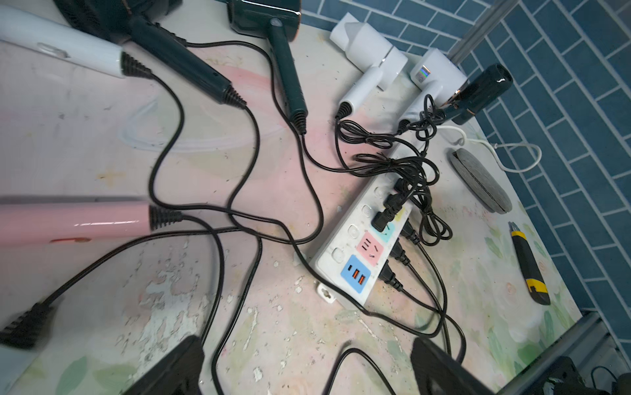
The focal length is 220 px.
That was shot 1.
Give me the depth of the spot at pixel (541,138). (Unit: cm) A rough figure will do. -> 56
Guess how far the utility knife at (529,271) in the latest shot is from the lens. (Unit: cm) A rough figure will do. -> 44
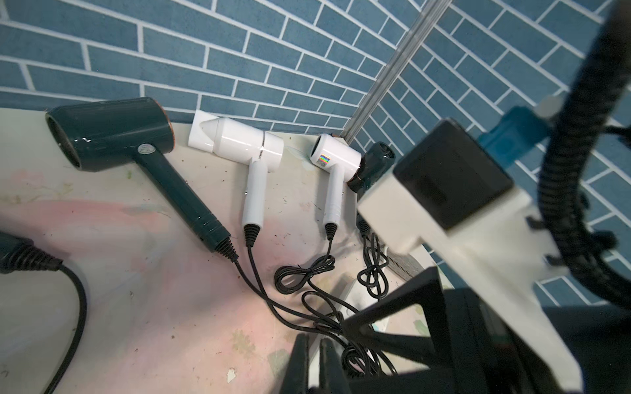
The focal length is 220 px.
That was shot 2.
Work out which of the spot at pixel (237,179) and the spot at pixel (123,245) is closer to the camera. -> spot at pixel (123,245)
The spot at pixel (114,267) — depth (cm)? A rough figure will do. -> 24
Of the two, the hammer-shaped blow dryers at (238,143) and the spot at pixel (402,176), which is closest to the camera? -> spot at pixel (402,176)
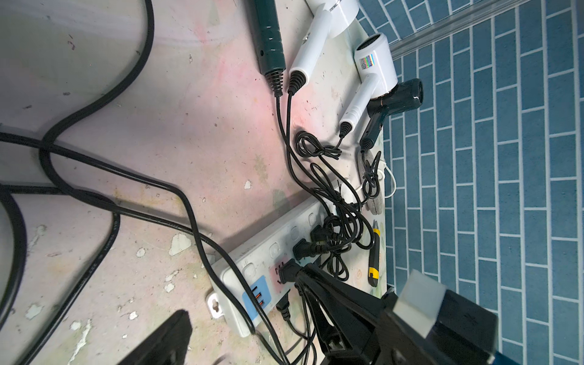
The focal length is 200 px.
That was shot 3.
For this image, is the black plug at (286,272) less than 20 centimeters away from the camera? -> nope
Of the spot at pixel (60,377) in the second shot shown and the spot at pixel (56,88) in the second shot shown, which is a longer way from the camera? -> spot at pixel (56,88) in the second shot shown
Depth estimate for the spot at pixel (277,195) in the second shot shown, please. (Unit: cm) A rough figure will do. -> 42
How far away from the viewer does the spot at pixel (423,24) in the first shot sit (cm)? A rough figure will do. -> 58
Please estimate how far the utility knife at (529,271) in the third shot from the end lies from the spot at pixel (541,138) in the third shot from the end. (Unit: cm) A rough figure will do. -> 34
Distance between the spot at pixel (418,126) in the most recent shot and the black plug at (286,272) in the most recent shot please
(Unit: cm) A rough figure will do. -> 63
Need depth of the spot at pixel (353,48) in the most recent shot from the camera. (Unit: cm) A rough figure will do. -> 49
